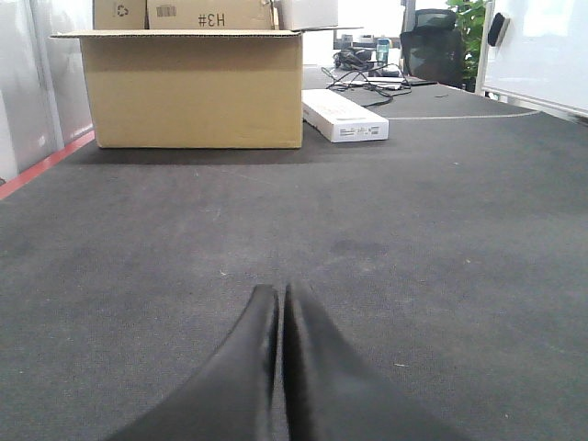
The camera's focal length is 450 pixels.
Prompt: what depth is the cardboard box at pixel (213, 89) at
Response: 94.6 cm.

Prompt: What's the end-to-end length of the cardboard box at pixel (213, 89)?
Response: 44.1 cm.

